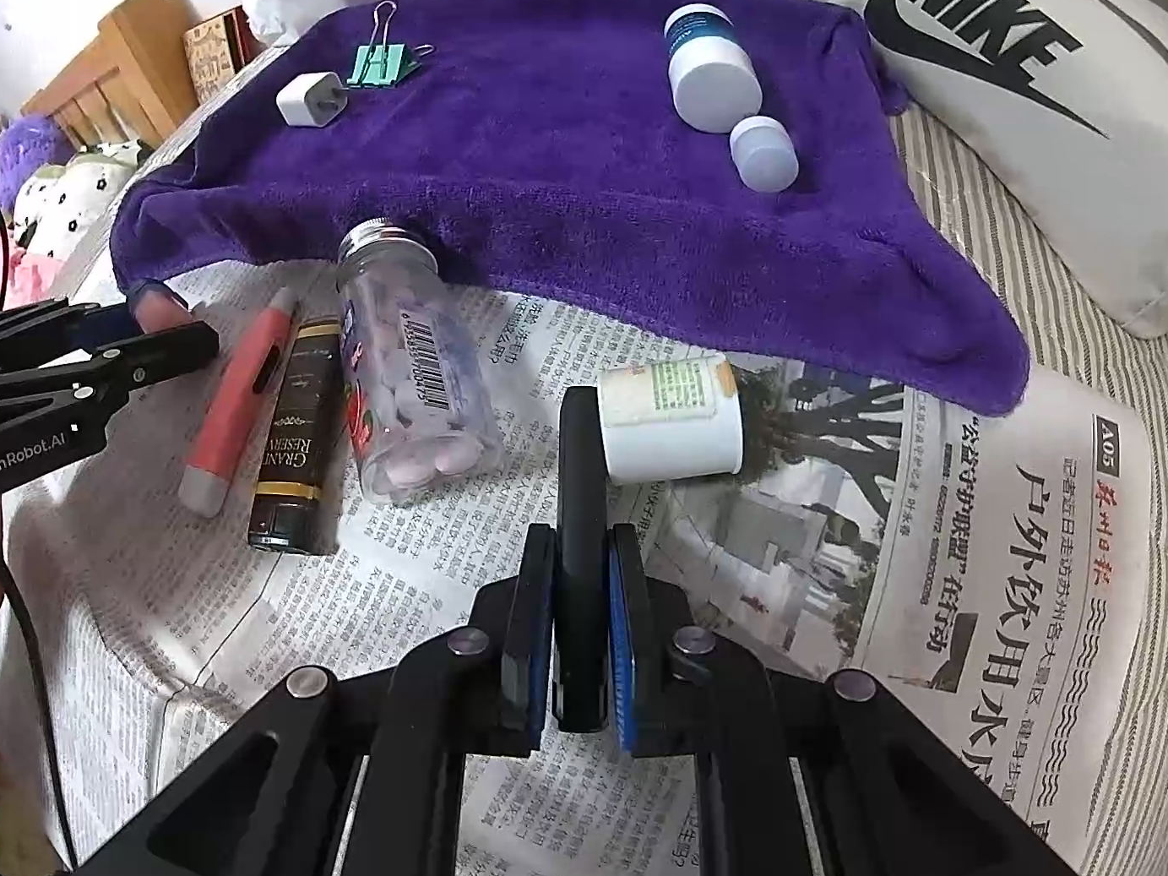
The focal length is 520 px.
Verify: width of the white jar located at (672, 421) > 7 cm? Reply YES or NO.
NO
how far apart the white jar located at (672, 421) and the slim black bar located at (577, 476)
2.5 cm
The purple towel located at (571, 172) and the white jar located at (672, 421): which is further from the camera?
the purple towel
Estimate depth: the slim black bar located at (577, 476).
11.6 cm
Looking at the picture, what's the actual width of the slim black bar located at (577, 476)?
1.1 cm
